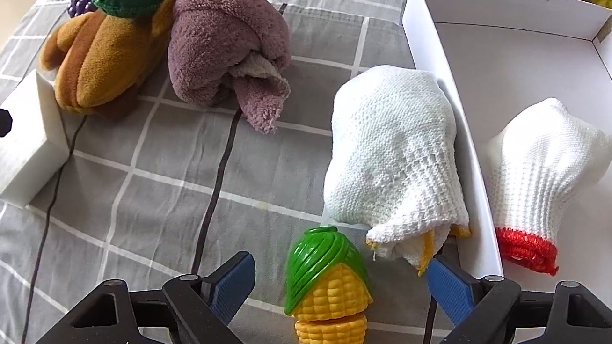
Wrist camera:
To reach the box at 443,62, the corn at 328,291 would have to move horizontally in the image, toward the right.
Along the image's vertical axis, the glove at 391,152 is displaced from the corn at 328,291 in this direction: up.
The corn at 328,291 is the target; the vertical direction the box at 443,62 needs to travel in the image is down.
